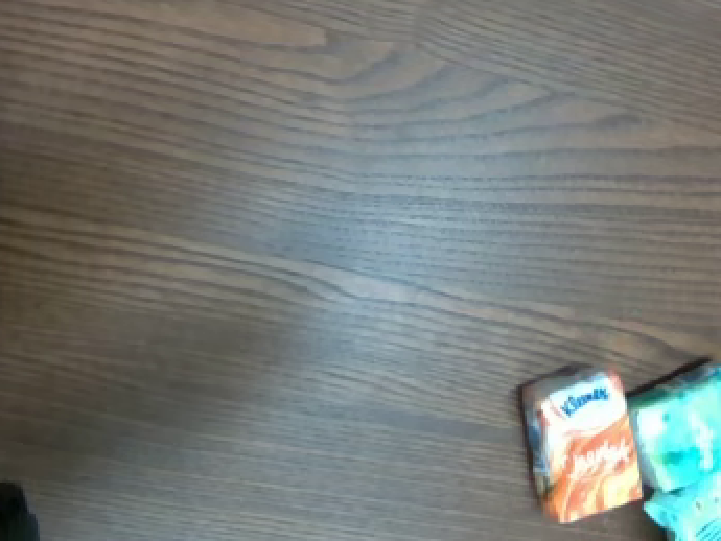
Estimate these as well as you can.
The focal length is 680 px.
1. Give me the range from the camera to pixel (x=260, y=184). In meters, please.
Estimated at 0.356 m.
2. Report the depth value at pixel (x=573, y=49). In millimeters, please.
Somewhere near 388 mm.
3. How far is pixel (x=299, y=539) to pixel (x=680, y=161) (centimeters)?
It's about 30.9 cm.
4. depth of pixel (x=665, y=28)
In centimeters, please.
Pixel (x=665, y=28) sits about 39.8 cm away.
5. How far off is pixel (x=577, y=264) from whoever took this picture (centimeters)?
Approximately 38.9 cm.
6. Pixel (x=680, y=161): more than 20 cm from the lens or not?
yes
